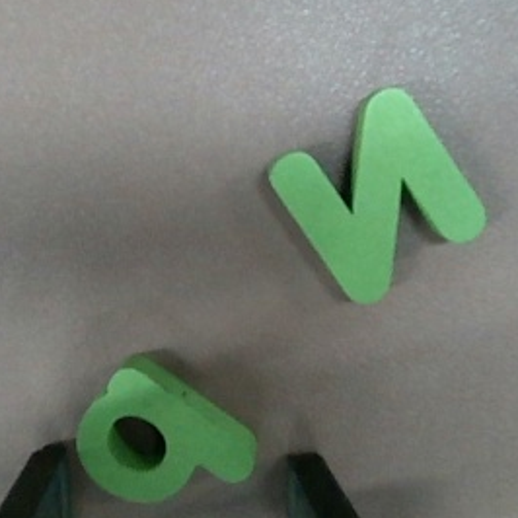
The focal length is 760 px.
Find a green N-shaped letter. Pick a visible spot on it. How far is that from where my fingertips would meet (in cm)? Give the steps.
Where the fingertips would meet: pixel (180, 483), depth ≈ 16.4 cm
Green N-shaped letter: pixel (396, 156), depth ≈ 13.6 cm
Ahead = object depth − fingertip depth = 13.6 − 16.4 = -2.8 cm
Right of the fingertips ≈ 4.1 cm
Down from the fingertips ≈ -6.9 cm
Distance = √(ahead² + right² + down²) = √((-2.8)² + 4.1² + (-6.9)²) = 8.5 cm
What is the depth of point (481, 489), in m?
0.15
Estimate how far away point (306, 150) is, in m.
0.14
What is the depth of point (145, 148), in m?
0.14
